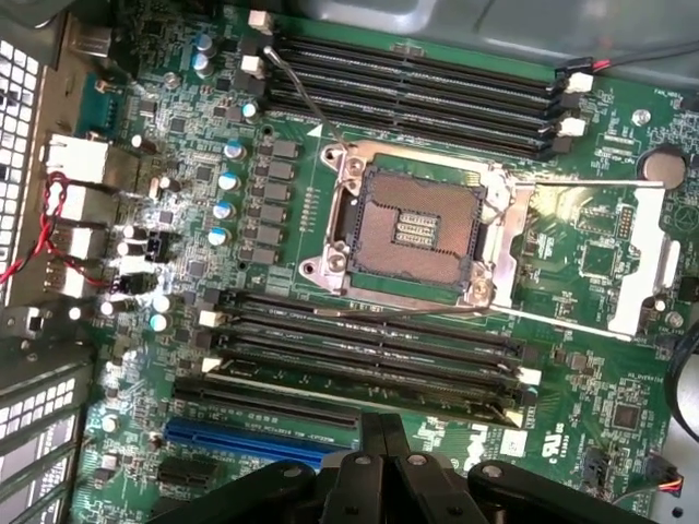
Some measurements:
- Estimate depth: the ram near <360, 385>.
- 20.1 cm
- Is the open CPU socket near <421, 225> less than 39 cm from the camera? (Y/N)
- Y
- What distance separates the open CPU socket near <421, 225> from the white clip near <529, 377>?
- 8.6 cm
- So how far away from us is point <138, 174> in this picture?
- 20.9 cm
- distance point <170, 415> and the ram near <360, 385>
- 9.6 cm
